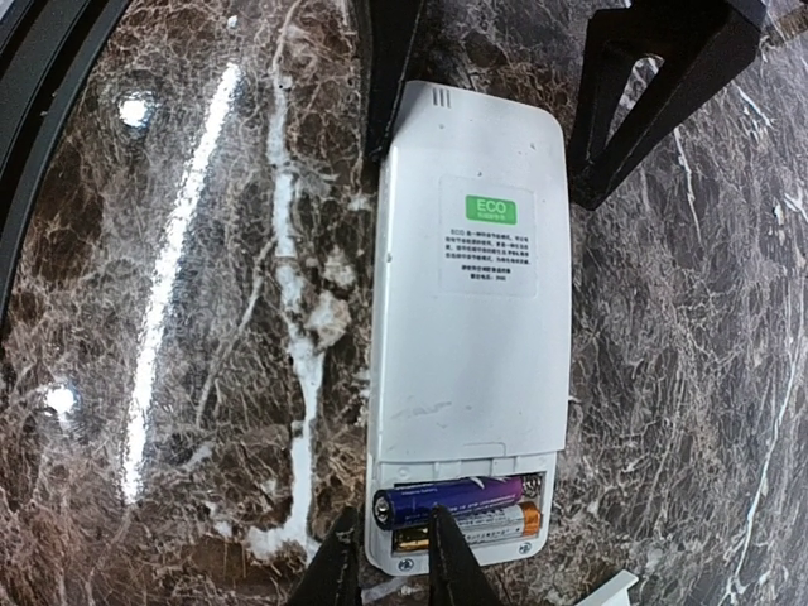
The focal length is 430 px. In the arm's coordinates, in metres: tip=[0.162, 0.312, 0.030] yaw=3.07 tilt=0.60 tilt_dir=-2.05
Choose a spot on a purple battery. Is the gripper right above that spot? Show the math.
Purple battery: pixel (399, 508)
Going straight down, the gripper lands at: (374, 495)
Error right in the image ≈ 0.002 m
Error up in the image ≈ 0.003 m
Image right, in the arm's axes = (cos(yaw), sin(yaw)) = (cos(3.07), sin(3.07)) = (-0.997, 0.072)
Image up, in the arm's axes = (-sin(yaw), cos(yaw)) = (-0.072, -0.997)
Move = error right · image right + error up · image up = 0.002 · (-0.997, 0.072) + 0.003 · (-0.072, -0.997) = (-0.002, -0.003) m
Goal = tip + move = (0.162, 0.312) + (-0.002, -0.003) = (0.160, 0.309) m
Distance to move = √((-0.002)² + (-0.003)²) = 0.004 m
Lined up (within 0.02 m)? 0.004 < 0.02, so yes
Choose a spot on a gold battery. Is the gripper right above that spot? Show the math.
Gold battery: pixel (518, 520)
Going straight down, the gripper lands at: (374, 495)
Error right in the image ≈ 0.039 m
Error up in the image ≈ -0.007 m
Image right, in the arm's axes = (cos(yaw), sin(yaw)) = (cos(3.07), sin(3.07)) = (-0.997, 0.072)
Image up, in the arm's axes = (-sin(yaw), cos(yaw)) = (-0.072, -0.997)
Move = error right · image right + error up · image up = 0.039 · (-0.997, 0.072) + (-0.007) · (-0.072, -0.997) = (-0.038, 0.010) m
Goal = tip + move = (0.162, 0.312) + (-0.038, 0.010) = (0.124, 0.322) m
Distance to move = √((-0.038)² + 0.010²) = 0.039 m
Lined up (within 0.02 m)? 0.039 ≥ 0.02, so no
